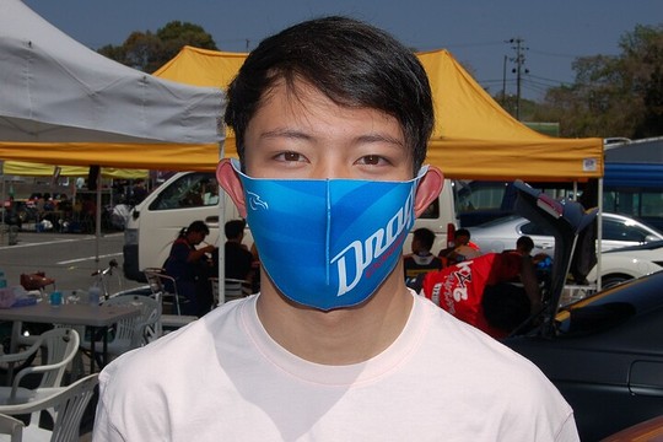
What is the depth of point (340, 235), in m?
0.820
